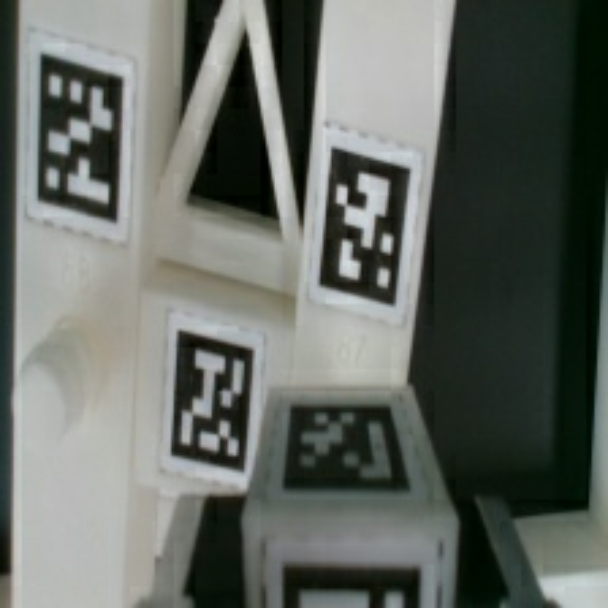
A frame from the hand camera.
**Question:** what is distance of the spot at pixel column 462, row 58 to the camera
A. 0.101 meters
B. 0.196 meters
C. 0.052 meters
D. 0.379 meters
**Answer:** B.

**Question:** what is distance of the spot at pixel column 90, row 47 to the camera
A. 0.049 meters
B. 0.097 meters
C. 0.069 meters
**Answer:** B.

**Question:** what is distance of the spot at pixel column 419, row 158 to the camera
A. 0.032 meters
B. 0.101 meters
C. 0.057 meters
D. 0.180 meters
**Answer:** B.

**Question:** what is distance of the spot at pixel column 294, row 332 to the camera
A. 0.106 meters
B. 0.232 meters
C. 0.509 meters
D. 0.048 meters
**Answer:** A.

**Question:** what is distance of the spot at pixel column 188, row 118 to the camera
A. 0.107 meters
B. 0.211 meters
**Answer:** A.

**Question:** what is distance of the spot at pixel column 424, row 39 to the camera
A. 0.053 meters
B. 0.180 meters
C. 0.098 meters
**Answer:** C.

